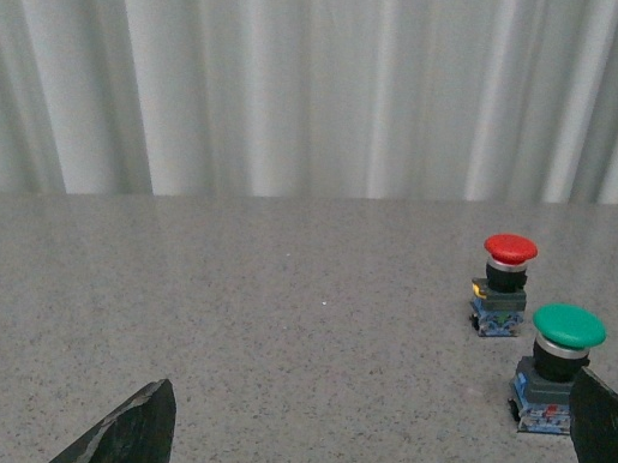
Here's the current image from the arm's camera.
* **the green button @ <569, 325> camera range:** 263 mm.
* **the green button @ <569, 325> left-right relation to gripper:** Right.
* **distance, fingertips to the red button @ <508, 247>:** 290 mm.
